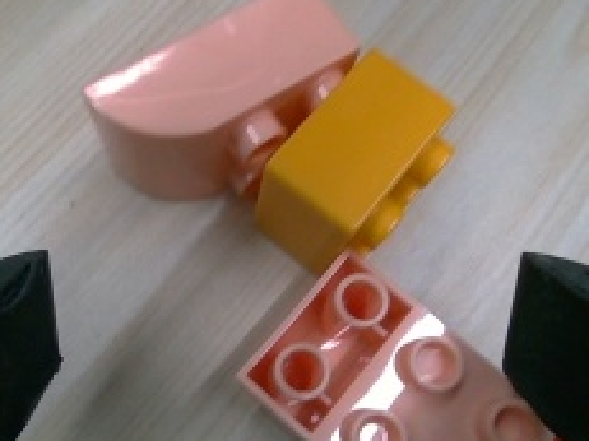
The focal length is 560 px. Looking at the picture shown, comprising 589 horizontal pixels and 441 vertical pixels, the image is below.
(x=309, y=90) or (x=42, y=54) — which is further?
(x=42, y=54)

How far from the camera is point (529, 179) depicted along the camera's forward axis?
0.137m

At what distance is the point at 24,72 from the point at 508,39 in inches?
4.77

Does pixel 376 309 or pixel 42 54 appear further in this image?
pixel 42 54

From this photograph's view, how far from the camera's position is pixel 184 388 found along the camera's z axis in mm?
111

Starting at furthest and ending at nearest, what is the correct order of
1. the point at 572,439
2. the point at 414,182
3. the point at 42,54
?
the point at 42,54
the point at 414,182
the point at 572,439

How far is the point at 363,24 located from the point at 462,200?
52 millimetres

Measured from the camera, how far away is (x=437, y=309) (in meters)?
0.124

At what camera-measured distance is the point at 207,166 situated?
10.9 cm

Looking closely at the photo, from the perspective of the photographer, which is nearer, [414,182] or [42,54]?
[414,182]

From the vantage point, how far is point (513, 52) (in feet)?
0.489

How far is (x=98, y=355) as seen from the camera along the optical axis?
0.110 m

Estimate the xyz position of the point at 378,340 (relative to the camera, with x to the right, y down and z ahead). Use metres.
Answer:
(0.015, 0.022, 0.100)

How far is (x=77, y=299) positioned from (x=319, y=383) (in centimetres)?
5.6

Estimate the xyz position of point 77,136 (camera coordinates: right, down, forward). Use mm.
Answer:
(-51, -20, 126)

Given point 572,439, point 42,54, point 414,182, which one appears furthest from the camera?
point 42,54

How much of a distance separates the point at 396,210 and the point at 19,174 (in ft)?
0.274

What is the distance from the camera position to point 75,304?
0.113 m

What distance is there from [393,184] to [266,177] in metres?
0.022

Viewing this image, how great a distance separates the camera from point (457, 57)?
0.480 feet

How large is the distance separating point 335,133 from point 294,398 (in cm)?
4.6

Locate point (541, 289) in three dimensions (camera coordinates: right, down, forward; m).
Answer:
(0.036, 0.010, 0.086)

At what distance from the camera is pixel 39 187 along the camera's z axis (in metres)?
0.120
